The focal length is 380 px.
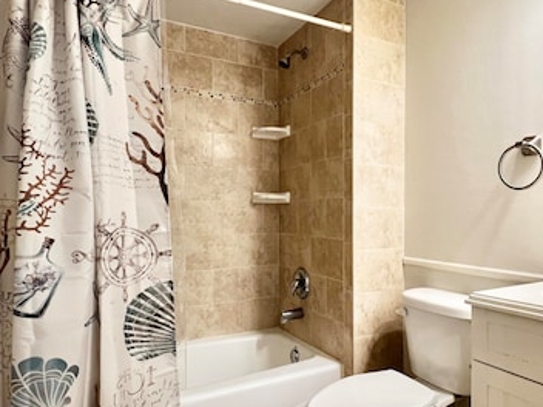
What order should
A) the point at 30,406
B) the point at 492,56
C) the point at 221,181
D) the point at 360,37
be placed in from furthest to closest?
the point at 221,181 → the point at 360,37 → the point at 492,56 → the point at 30,406

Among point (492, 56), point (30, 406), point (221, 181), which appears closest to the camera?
point (30, 406)

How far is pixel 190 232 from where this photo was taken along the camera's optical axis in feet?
7.64

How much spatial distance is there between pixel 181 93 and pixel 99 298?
1376 millimetres

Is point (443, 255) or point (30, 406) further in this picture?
point (443, 255)

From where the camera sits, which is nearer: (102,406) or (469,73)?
(102,406)

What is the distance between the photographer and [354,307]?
5.75 feet

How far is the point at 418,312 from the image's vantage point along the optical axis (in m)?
1.48

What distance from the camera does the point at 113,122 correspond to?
1.37 metres

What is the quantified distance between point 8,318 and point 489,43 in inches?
77.5

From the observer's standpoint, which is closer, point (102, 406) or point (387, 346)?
point (102, 406)

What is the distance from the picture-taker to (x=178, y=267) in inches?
77.2

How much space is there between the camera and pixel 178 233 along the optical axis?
2175 mm

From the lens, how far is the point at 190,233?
91.5 inches

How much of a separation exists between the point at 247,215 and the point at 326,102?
88 centimetres

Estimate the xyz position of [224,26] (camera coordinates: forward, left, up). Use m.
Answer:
(2.33, 0.25, 1.03)

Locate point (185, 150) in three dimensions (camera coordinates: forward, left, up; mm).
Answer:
(2341, 476, 305)

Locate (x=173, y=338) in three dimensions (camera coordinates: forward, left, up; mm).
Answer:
(1434, 341, -493)

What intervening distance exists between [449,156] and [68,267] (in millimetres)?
1507

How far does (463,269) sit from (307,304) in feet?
3.01

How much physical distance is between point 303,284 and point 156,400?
3.26 ft

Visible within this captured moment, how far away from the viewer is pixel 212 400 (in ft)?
5.24

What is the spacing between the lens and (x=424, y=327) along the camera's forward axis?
1451 millimetres
